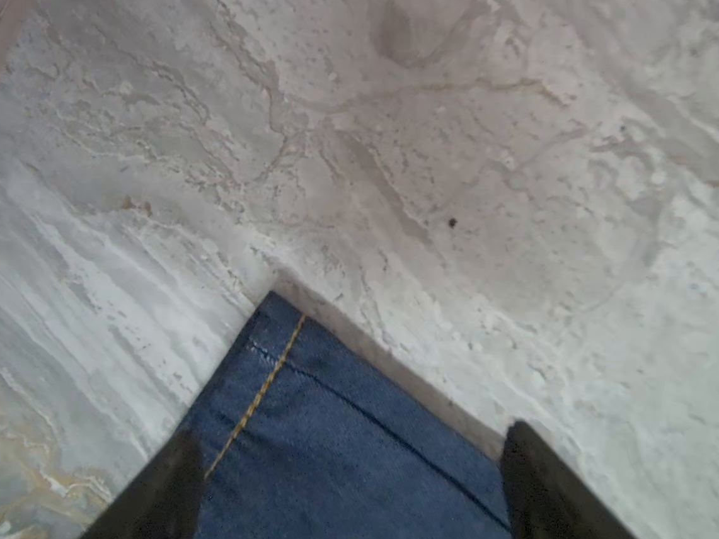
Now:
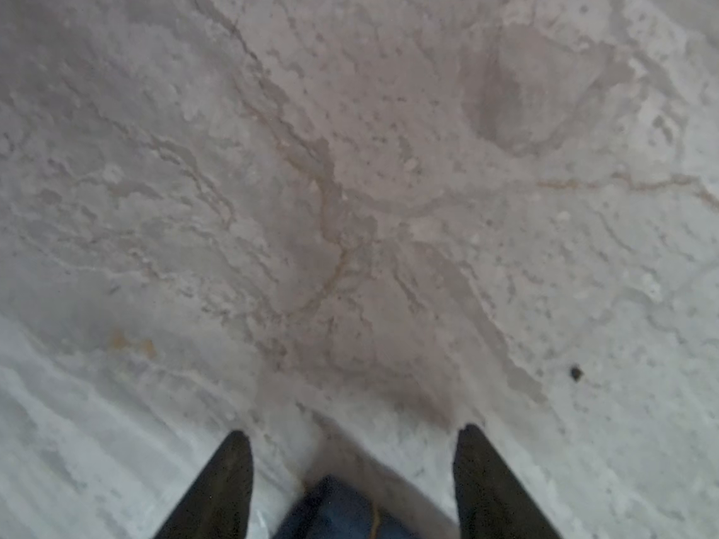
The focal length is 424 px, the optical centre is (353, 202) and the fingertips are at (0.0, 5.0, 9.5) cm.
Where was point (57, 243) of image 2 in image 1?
[87, 137]
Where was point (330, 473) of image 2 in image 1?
[272, 290]
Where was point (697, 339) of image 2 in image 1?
[543, 196]
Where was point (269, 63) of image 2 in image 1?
[234, 10]
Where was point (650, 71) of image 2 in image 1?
[502, 6]
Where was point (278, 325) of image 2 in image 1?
[239, 191]
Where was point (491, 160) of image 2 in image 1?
[389, 71]
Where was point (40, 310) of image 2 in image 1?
[73, 184]
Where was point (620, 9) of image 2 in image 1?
out of view
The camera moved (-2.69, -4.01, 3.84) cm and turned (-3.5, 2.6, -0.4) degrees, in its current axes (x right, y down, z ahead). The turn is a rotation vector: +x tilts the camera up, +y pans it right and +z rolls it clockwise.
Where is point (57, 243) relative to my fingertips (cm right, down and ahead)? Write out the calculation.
In image 1: (87, 137)
Lens distortion: small
With the camera's turn undone = (87, 137) rotated by (3.5, -2.6, 0.4) degrees = (57, 106)
Disparity in y = 106 - 243 = -137 px
Pixels from centre = 106 - 202 = -96 px
Depth = (focal length * move down - pixels from centre * move ahead) / disparity = (424 * (-4.01) - (-96) * 3.84) / (-137) = (-1700.24 - (-368.64)) / (-137) = -1331.6 / (-137) = 9.7 cm
Right of the camera = (x - centre x) * depth / focal length = (57 - 353) * 9.7 / 424 = -6.8 cm
Down from the camera = (y - centre y) * depth / focal length = (243 - 202) * 9.7 / 424 = 0.9 cm
From the fingertips = (right, down, depth) - fingertips = (-6.8, 0.9, 9.7) - (0.0, 5.0, 9.5) = (-6.8, -4.1, 0.2) cm
Between the fingers? no
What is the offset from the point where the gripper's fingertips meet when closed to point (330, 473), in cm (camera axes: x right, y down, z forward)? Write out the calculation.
In image 1: (272, 290)
Lens distortion: small
With the camera's turn undone = (272, 290) rotated by (3.5, -2.6, 0.4) degrees = (252, 263)
Disparity in y = 263 - 473 = -210 px
Pixels from centre = 263 - 202 = 61 px
Depth = (focal length * move down - pixels from centre * move ahead) / disparity = (424 * (-4.01) - 61 * 3.84) / (-210) = (-1700.24 - 234.24) / (-210) = -1934.48 / (-210) = 9.2 cm
Right of the camera: about -0.5 cm
Down from the camera: about 5.5 cm
From the fingertips = (right, down, depth) - fingertips = (-0.5, 5.5, 9.2) - (0.0, 5.0, 9.5) = (-0.5, 0.5, -0.3) cm
Between the fingers? yes
